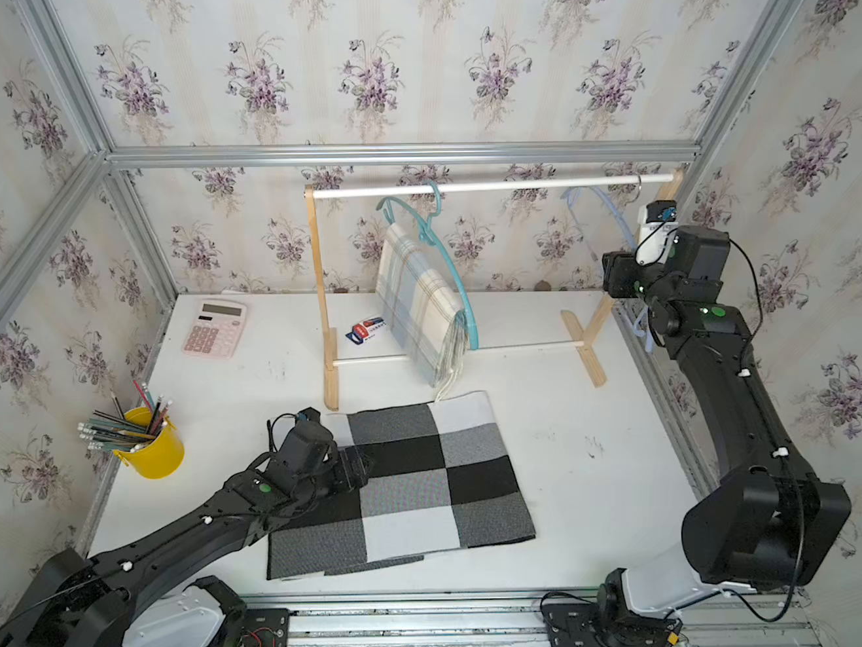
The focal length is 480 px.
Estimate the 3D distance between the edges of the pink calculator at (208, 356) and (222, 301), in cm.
14.0
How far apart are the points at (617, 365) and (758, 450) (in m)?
0.66
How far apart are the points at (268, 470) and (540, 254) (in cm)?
87.2
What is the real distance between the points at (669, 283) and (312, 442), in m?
0.53
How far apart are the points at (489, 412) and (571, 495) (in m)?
0.22
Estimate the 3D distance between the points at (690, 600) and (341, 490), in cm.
46.9
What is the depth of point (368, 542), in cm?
83.6
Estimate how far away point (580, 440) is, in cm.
96.7
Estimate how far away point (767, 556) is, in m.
0.45
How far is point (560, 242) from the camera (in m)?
1.18
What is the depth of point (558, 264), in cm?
121.5
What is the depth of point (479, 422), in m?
0.98
